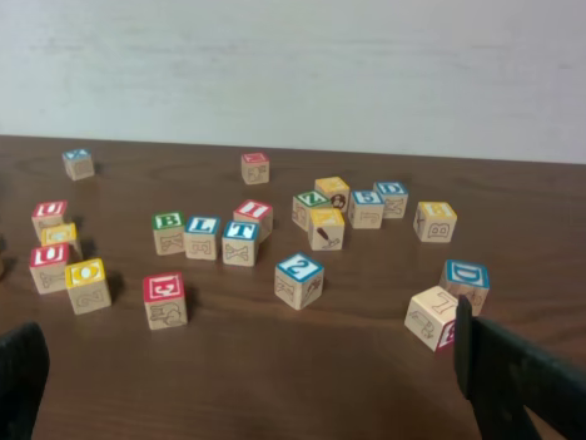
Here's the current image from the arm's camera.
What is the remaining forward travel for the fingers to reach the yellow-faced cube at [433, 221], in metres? 0.292 metres.
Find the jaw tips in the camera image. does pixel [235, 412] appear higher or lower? Lower.
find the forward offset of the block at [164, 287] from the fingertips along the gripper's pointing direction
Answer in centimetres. 18.9 centimetres.
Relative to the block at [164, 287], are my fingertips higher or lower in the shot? Lower.
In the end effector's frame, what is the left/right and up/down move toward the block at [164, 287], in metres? Left 0.065 metres, then down 0.111 metres.
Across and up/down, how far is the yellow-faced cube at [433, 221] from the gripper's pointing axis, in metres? Right 0.182 metres, then down 0.103 metres.
